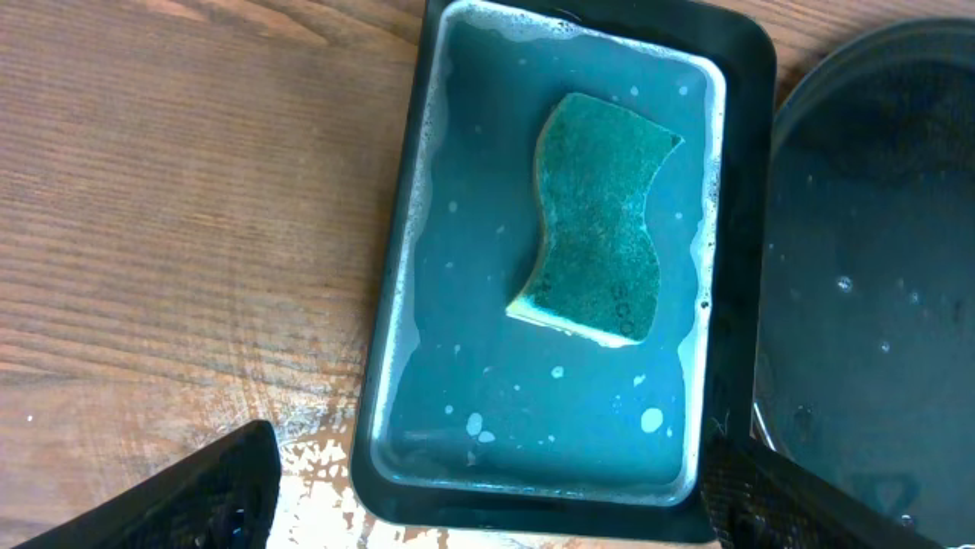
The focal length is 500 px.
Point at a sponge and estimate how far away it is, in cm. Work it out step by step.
Location: (590, 290)
Endpoints: (576, 333), (618, 108)
Size in pixels = sqrt((618 - 576)**2 + (333 - 108)**2) = 229 px
Real size ~ 11.7 cm
Depth = focal length * real size / size in pixels = 500 * 11.7 / 229 = 25.5 cm
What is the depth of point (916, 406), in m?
0.303
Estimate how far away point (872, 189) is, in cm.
31.1
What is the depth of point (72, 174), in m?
0.232
